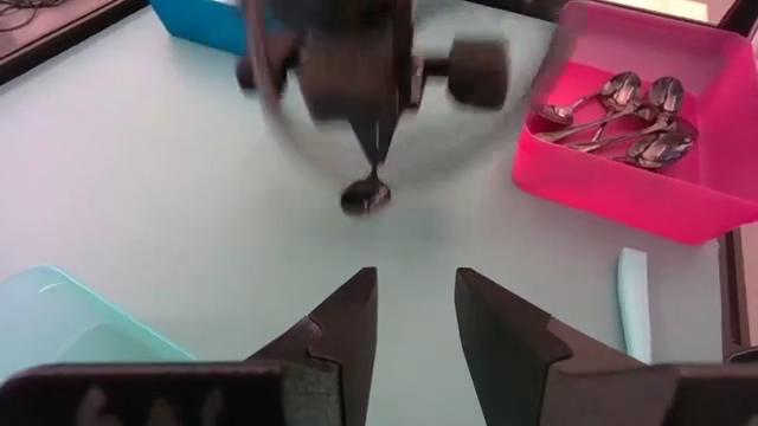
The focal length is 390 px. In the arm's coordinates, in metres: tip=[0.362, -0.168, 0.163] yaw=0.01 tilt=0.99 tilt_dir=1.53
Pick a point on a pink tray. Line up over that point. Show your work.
Pink tray: at (688, 202)
Spot straight below the gripper: (378, 403)
Gap right in the image ≈ 0.231 m
Gap up in the image ≈ 0.130 m
Image right, in the arm's axes = (cos(yaw), sin(yaw)) = (cos(0.01), sin(0.01)) = (1.000, 0.010)
Image up, in the arm's axes = (-sin(yaw), cos(yaw)) = (-0.010, 1.000)
Move = gap right × image right + gap up × image up = 0.231 × (1.000, 0.010) + 0.130 × (-0.010, 1.000) = (0.230, 0.132) m
Target = tip + move = (0.362, -0.168) + (0.230, 0.132) = (0.592, -0.036) m
Distance to move = √(0.230² + 0.132²) = 0.265 m
Lined up already (within 0.02 m)? 0.265 ≥ 0.02, so no
